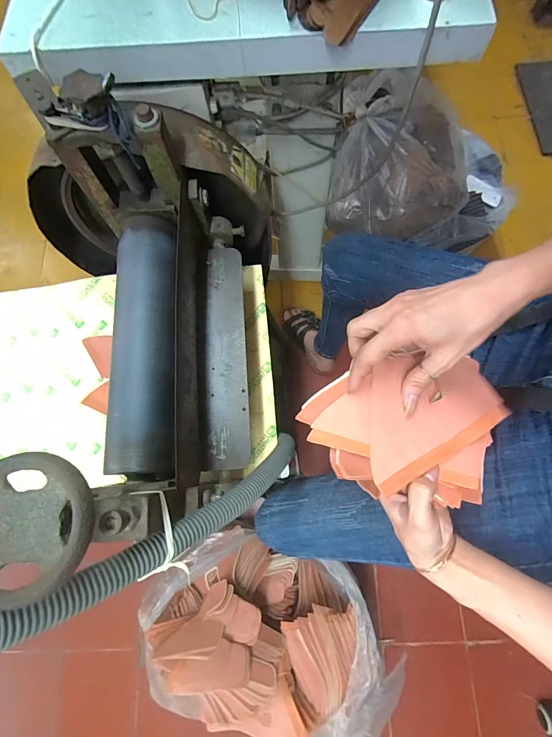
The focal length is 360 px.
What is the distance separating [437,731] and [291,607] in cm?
47.6

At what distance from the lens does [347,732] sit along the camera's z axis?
606 mm

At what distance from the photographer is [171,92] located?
436 millimetres

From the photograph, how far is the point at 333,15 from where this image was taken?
362mm

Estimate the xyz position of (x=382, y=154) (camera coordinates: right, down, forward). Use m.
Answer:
(0.229, -0.462, 0.771)

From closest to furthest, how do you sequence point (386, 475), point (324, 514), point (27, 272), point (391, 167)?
1. point (386, 475)
2. point (324, 514)
3. point (391, 167)
4. point (27, 272)

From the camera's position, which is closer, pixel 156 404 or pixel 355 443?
pixel 355 443

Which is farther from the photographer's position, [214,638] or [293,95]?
[214,638]

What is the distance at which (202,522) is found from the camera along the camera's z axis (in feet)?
0.987

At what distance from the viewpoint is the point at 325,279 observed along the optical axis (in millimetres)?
667

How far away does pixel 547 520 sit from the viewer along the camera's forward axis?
354 mm

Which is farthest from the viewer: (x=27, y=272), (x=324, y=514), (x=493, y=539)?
(x=27, y=272)

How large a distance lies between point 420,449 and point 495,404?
0.305ft

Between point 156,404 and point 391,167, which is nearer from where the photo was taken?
point 156,404

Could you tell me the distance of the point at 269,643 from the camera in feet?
2.146

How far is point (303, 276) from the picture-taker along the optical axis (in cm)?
103.2

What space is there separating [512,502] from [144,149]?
0.527 m

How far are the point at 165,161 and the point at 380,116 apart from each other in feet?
2.106

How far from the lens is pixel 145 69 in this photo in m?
0.404

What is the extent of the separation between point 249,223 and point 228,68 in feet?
0.670

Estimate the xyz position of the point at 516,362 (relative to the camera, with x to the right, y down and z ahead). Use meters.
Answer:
(0.284, -0.007, 0.421)

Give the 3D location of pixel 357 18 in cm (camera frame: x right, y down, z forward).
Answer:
(8.5, -36.5, 37.2)

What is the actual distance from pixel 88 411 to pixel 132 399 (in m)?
0.213
